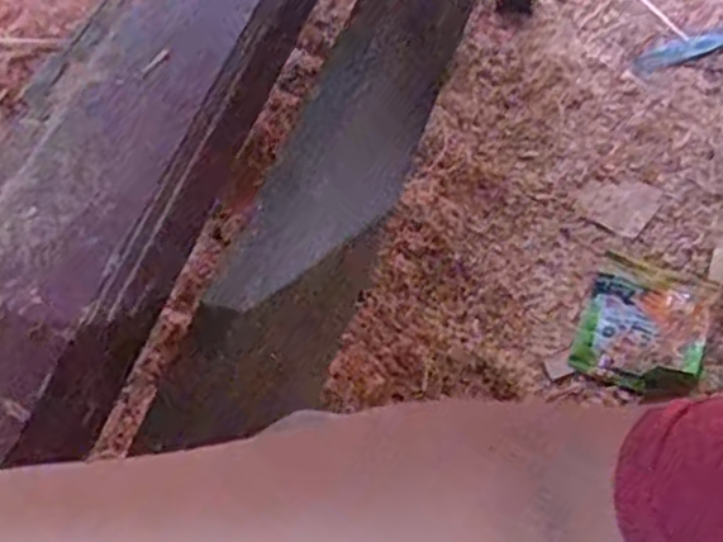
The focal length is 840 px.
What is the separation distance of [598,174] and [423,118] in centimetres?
25.8

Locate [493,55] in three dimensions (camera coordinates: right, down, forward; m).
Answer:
(0.202, -0.331, 1.281)

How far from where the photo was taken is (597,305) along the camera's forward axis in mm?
1036

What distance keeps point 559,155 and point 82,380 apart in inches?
35.91

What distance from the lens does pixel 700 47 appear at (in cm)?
128.3

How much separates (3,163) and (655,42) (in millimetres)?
1092

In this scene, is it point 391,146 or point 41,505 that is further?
point 391,146

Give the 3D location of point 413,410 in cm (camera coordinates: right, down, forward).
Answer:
(2.2, 6.0, 35.8)

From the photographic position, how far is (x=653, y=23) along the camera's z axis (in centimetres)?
132.8

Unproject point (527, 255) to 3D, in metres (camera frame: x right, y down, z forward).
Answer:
(0.219, -0.021, 1.099)

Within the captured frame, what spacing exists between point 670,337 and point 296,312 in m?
0.451

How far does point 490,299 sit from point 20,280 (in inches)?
27.86

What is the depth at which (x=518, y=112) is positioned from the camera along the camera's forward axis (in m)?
1.209

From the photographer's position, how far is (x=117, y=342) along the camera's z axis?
1.373 feet

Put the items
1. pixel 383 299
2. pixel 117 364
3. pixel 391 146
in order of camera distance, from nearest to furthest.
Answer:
1. pixel 117 364
2. pixel 383 299
3. pixel 391 146

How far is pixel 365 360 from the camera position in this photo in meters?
0.944

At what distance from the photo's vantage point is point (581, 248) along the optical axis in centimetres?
109.6

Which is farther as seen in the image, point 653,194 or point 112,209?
point 653,194

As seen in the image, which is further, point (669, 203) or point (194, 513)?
point (669, 203)

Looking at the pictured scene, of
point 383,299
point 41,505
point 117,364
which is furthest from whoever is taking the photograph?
point 383,299

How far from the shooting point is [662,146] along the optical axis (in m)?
1.184

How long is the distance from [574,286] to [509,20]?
1.593ft

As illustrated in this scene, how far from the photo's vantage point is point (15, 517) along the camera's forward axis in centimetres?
27.8
